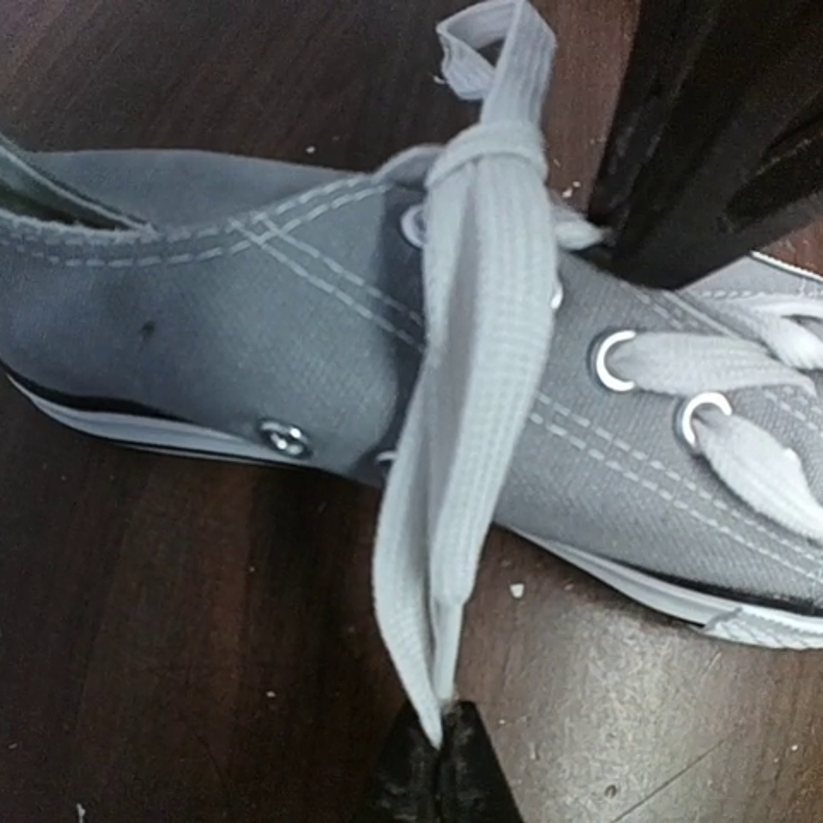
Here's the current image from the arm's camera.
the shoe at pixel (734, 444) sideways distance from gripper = 4 centimeters right
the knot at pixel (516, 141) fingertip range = 9 centimeters
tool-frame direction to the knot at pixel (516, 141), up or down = up
